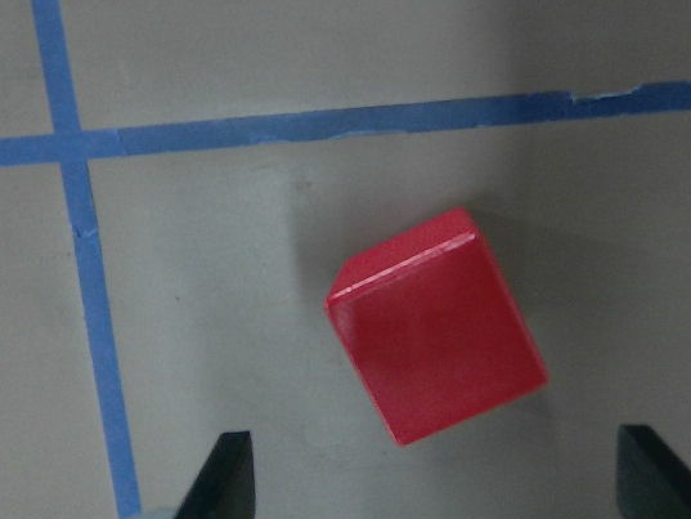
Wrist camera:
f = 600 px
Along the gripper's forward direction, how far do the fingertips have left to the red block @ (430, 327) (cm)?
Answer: 0.9 centimetres
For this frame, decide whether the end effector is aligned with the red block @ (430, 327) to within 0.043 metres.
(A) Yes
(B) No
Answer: A
